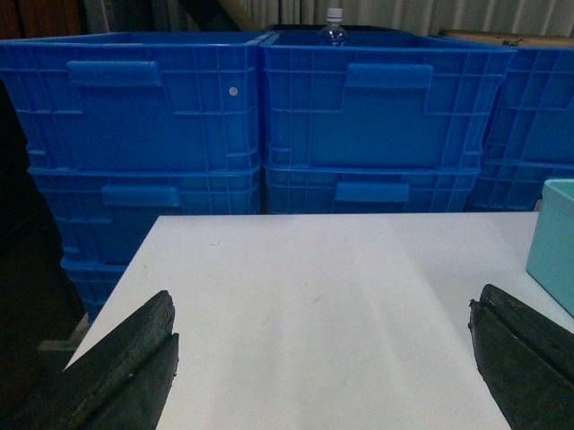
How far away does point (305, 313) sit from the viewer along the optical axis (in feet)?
1.138

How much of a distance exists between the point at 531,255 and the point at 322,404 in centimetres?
28.7

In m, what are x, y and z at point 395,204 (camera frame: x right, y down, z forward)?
(0.148, -0.029, 0.538)

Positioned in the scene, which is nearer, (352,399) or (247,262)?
(352,399)

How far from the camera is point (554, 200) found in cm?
34.7

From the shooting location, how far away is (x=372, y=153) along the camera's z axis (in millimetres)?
507

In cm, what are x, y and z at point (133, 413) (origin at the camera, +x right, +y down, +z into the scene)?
(-3.6, 4.2, 8.0)

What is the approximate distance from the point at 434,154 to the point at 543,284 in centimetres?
21.8

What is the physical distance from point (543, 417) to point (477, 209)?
583mm

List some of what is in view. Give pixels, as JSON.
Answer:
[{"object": "clear bottle", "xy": [332, 27]}]

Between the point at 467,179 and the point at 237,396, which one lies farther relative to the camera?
the point at 467,179

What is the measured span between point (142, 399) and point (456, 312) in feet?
1.088

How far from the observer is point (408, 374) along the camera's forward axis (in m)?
0.287

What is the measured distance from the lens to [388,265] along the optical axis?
414 millimetres

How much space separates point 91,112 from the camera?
1.438ft

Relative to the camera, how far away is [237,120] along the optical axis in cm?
45.4

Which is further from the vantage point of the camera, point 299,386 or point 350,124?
point 350,124

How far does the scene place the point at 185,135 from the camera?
458 millimetres
